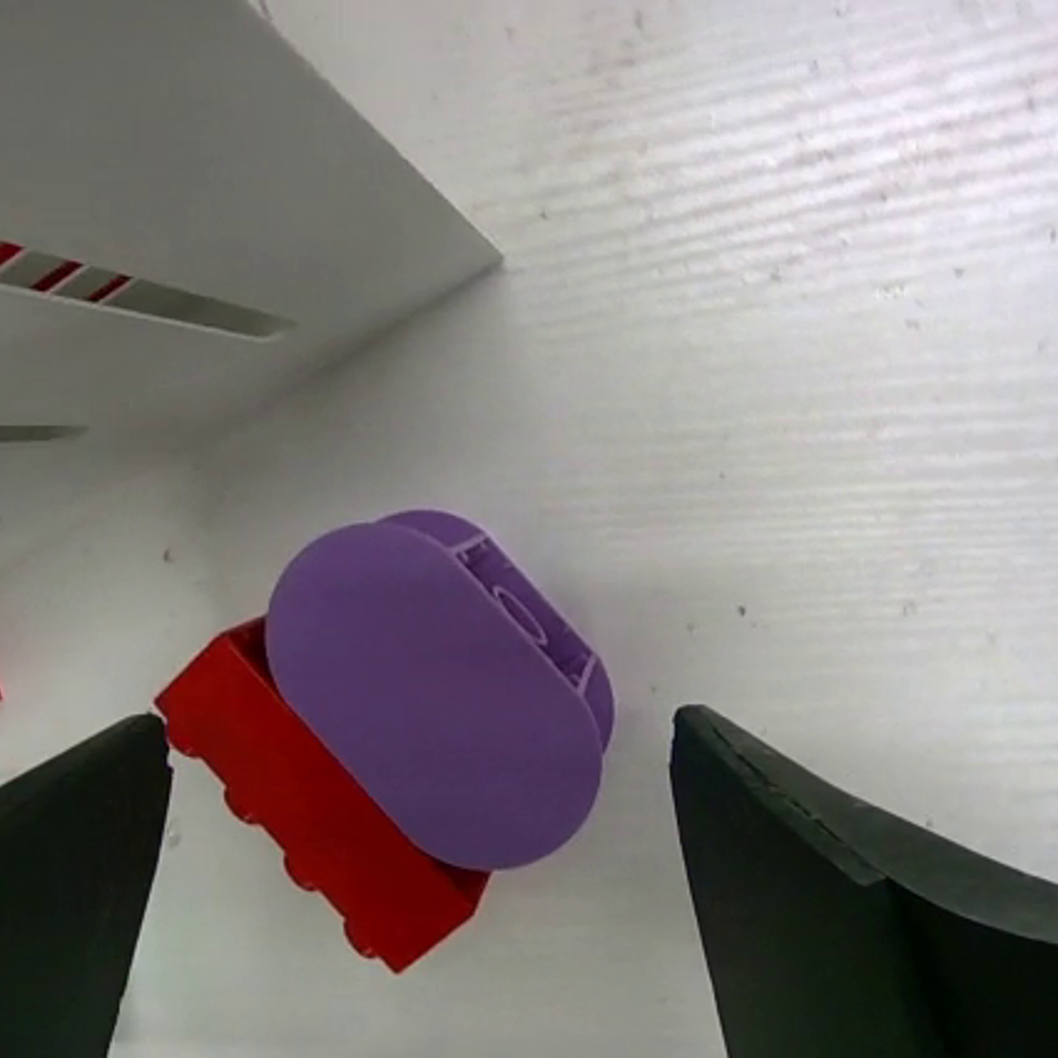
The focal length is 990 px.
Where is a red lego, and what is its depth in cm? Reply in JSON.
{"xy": [402, 902], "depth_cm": 16.4}
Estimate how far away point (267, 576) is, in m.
0.195
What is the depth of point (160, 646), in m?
0.203
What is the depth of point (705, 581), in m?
0.176
